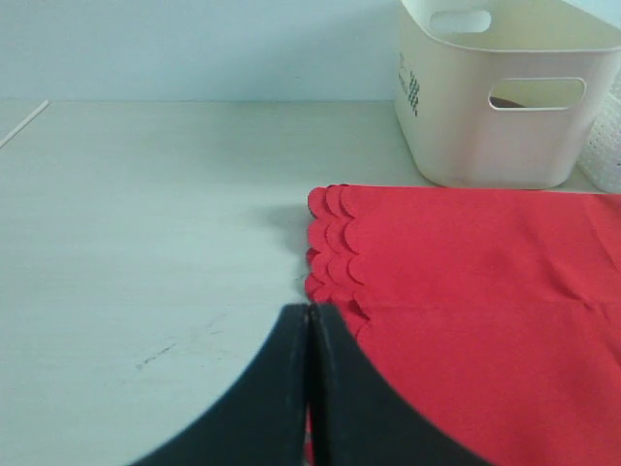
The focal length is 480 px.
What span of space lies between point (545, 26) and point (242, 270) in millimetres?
444

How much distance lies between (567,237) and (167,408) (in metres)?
0.340

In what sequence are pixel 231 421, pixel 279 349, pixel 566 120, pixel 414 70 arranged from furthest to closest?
pixel 414 70, pixel 566 120, pixel 279 349, pixel 231 421

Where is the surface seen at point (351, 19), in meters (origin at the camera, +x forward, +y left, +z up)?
(0.602, -0.054, 0.240)

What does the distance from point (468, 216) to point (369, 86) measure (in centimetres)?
29.5

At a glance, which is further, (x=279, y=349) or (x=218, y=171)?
(x=218, y=171)

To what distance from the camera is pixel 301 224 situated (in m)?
0.436

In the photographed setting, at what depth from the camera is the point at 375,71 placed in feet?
2.102

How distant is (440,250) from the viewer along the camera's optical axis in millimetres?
393

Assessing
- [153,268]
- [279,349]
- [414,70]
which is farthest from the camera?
[414,70]

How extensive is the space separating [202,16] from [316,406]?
1.954ft

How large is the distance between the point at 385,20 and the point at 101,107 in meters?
0.392

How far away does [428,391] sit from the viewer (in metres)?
0.291

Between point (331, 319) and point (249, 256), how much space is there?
11.84 inches

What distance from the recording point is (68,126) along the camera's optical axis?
0.604 metres

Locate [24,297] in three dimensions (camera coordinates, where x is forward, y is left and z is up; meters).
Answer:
(0.366, 0.215, -0.065)

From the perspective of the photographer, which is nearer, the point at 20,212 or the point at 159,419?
the point at 159,419

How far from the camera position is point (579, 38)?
1.600 ft

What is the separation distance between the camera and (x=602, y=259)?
387 mm

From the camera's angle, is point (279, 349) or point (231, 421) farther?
point (279, 349)

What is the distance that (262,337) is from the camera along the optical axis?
1.088 ft

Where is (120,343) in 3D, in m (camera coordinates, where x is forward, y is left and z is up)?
(0.330, 0.129, -0.090)

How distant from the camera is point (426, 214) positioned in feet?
1.383
